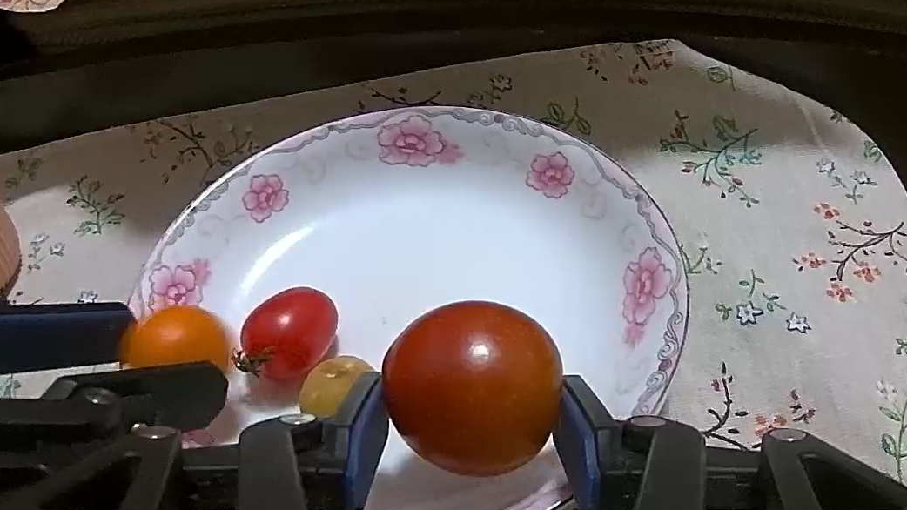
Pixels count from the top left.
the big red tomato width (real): 3.7 cm
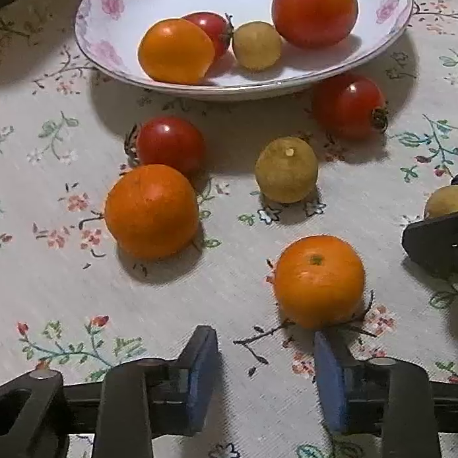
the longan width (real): 2.6 cm
